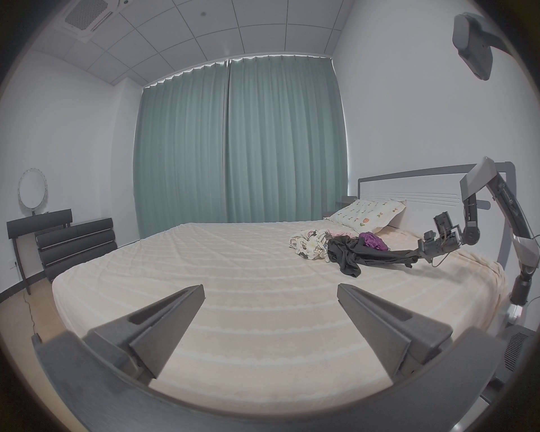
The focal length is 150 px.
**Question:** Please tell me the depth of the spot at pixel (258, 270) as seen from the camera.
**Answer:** about 56.0 cm

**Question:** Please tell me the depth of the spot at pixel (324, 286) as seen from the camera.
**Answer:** about 43.1 cm

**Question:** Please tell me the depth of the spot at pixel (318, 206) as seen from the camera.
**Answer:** about 190.1 cm

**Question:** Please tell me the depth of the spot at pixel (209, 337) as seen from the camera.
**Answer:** about 24.6 cm

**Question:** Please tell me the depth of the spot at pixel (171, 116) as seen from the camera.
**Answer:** about 171.1 cm

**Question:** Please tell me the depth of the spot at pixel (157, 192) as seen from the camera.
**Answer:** about 190.3 cm

